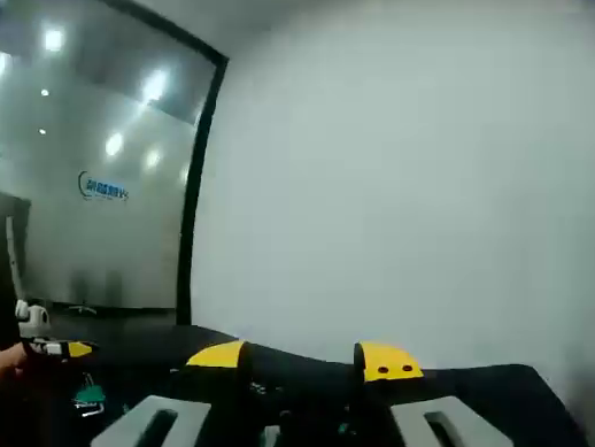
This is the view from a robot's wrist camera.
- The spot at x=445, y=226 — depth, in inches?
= 19.8
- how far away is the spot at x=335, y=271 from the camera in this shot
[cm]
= 64.9
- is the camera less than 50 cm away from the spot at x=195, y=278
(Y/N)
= N
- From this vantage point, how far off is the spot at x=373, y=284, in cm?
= 58.2
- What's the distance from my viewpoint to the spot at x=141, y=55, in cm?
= 84.7
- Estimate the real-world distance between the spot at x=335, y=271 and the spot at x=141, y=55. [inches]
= 54.5
